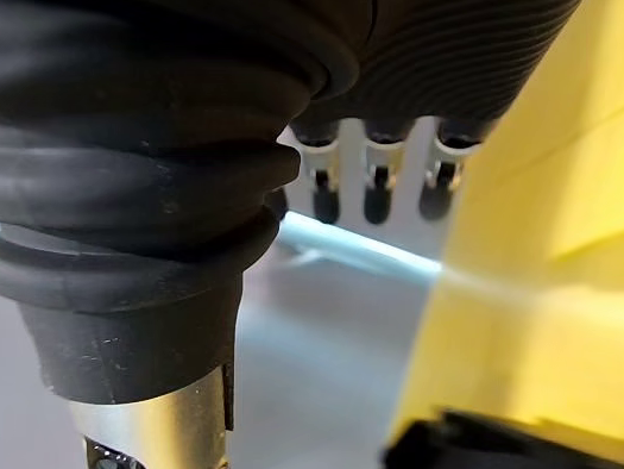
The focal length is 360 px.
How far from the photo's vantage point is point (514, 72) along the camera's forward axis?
7.5 centimetres

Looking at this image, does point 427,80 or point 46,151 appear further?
point 427,80

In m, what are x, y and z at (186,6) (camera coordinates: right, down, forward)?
(-0.013, -0.024, 0.040)

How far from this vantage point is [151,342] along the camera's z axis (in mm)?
67

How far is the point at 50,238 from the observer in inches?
2.22

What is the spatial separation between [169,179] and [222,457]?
85 mm

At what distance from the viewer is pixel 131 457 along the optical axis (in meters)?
0.076

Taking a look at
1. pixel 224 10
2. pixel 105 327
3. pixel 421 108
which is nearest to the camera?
pixel 224 10

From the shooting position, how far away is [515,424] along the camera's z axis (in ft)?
0.577

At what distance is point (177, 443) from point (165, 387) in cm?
1.9

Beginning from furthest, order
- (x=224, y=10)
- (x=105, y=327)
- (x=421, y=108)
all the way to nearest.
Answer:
1. (x=421, y=108)
2. (x=105, y=327)
3. (x=224, y=10)

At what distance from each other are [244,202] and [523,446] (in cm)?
18.0

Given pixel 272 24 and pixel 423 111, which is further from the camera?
pixel 423 111

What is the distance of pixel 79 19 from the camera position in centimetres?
3.7

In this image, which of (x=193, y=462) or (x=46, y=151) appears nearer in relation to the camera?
(x=46, y=151)

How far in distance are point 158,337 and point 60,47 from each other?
0.048 m

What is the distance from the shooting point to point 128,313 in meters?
0.063

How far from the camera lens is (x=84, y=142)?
4.7cm

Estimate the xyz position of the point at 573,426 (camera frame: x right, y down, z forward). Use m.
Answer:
(0.113, 0.083, 0.145)

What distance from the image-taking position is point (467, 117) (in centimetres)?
9.1

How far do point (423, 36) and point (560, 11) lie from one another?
2.4 cm

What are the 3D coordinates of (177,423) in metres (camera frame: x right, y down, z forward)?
(-0.030, 0.042, 0.079)

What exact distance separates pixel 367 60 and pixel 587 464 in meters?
0.165
